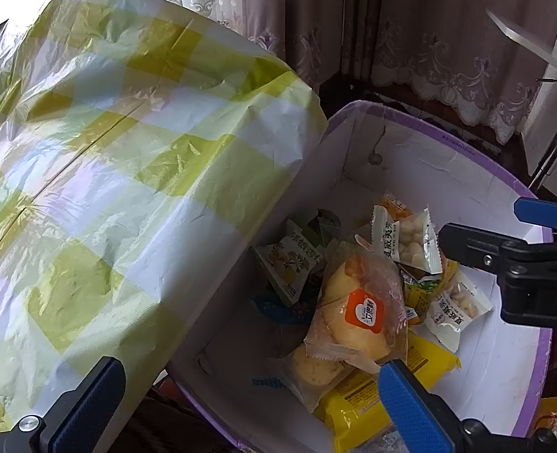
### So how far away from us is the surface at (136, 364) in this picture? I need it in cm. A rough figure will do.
12 centimetres

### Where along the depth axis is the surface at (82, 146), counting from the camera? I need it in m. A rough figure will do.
0.22 metres

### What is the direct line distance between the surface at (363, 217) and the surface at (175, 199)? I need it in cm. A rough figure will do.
24 centimetres

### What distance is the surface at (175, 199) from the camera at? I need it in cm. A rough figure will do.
17 centimetres

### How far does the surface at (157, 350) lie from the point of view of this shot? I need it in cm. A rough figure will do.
13 centimetres

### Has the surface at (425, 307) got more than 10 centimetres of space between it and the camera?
yep

